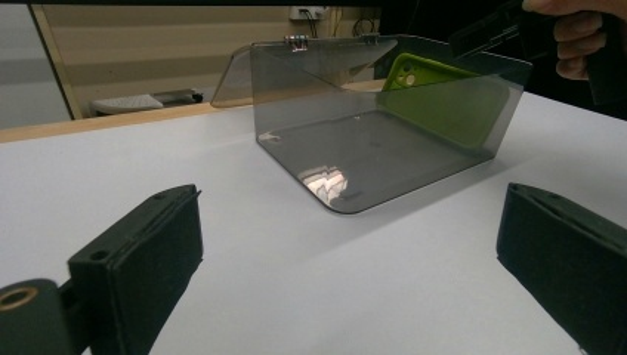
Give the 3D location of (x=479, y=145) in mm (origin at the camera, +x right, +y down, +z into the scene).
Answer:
(163, -31, 313)

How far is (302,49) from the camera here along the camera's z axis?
1.137ft

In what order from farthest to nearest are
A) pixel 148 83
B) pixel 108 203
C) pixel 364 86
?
pixel 148 83 > pixel 364 86 > pixel 108 203

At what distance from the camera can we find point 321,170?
25.0 centimetres

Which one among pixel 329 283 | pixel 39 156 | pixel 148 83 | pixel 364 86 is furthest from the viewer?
pixel 148 83

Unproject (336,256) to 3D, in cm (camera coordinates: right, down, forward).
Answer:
(1.5, 5.2, 21.3)

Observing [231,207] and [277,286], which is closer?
[277,286]

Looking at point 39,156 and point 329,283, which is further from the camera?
point 39,156

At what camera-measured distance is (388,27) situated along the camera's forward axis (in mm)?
1491

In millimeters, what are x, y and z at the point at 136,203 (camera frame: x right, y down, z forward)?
(-138, 20, 250)

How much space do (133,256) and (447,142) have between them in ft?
0.875

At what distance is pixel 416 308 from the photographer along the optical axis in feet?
0.600

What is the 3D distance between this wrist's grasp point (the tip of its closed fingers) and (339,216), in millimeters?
138

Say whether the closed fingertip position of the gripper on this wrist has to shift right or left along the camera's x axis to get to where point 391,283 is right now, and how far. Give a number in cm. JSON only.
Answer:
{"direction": "right", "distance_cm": 3.8}

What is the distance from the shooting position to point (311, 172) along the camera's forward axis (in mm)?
263

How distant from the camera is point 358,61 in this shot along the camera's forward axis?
398 mm

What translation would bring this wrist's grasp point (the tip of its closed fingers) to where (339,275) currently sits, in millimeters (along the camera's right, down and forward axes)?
(6, 54, 86)

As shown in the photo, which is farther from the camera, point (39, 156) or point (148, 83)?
point (148, 83)

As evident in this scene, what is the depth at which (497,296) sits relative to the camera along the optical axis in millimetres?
193

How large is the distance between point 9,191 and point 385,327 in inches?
11.76

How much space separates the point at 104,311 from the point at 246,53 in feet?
0.999

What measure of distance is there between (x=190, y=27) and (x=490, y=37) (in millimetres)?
1232

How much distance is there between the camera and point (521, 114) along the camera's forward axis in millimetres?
470

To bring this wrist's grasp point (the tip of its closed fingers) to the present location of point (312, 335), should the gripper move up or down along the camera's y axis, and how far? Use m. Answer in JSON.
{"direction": "down", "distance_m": 0.074}

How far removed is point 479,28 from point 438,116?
115mm

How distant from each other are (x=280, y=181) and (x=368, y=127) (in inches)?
4.04

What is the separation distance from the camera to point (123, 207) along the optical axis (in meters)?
0.244
